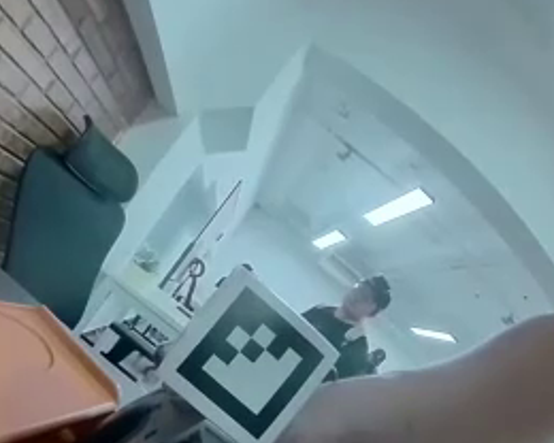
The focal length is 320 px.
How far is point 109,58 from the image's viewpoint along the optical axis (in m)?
0.861

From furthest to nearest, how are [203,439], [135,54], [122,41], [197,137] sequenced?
[197,137], [135,54], [122,41], [203,439]

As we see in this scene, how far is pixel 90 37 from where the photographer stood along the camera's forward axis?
29.23 inches

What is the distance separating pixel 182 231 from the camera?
7.659 ft

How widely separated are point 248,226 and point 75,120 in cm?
435.0

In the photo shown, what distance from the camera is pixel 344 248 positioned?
17.935ft

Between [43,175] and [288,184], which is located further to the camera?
[288,184]

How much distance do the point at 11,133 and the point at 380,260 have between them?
5.069 meters

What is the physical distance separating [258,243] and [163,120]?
4.025 metres

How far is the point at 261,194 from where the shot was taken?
5.403 meters

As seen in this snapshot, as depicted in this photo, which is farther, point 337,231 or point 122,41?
point 337,231

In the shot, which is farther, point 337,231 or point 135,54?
point 337,231

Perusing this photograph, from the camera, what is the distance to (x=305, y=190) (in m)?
4.806

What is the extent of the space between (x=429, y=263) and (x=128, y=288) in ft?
13.378

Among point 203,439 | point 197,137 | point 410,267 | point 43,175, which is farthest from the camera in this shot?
point 410,267

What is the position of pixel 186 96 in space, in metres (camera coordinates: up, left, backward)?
(0.463, 0.298, -1.172)

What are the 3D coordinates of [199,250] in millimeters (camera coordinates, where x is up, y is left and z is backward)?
(-212, 594, -2513)

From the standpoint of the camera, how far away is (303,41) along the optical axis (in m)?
1.420

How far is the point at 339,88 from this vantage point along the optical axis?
1.684 m

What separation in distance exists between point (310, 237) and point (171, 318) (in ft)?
13.945

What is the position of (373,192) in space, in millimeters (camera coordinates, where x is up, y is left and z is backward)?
(341, -1098, -3973)

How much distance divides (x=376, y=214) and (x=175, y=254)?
8.695 feet

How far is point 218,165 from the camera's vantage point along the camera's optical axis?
2.118m
